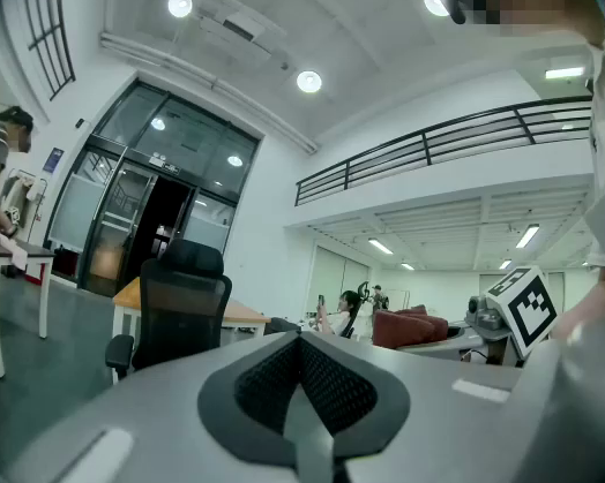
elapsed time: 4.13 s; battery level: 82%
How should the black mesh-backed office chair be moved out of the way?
Push it slowly by its backrest, keeping it clear of the wooden table beside it.
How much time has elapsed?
4.13 s
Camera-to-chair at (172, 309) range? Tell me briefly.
Estimated at 2.3 ft.
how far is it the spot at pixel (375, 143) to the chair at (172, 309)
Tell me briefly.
Around 12.7 ft, point to point.
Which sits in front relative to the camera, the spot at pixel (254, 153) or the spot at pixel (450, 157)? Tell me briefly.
The spot at pixel (450, 157) is the nearer one.
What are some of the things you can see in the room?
Office chair, tables, glass doors, balcony railing, red cushions, marker cube, people
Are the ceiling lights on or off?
On
